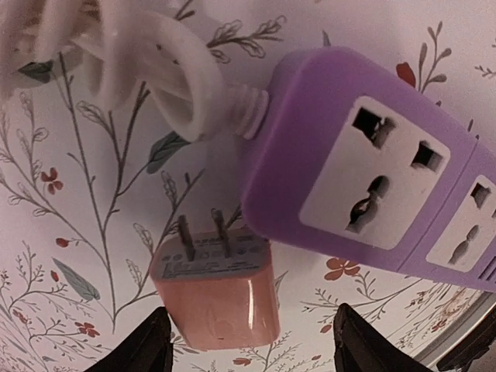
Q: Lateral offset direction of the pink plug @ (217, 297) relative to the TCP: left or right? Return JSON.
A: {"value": "left"}
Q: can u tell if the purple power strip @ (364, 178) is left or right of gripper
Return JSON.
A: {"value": "right"}
